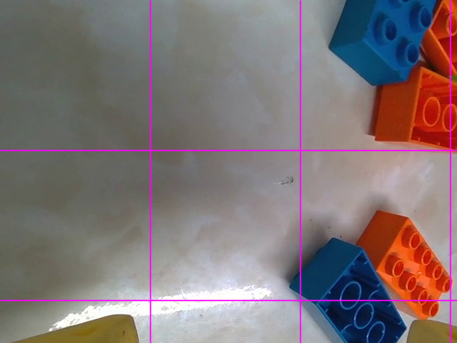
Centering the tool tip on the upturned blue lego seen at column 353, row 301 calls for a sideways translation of 36 mm right.
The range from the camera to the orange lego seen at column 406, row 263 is 171 mm.
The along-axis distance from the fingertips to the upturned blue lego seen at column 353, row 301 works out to 48 mm.
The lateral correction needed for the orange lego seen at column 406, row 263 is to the right.
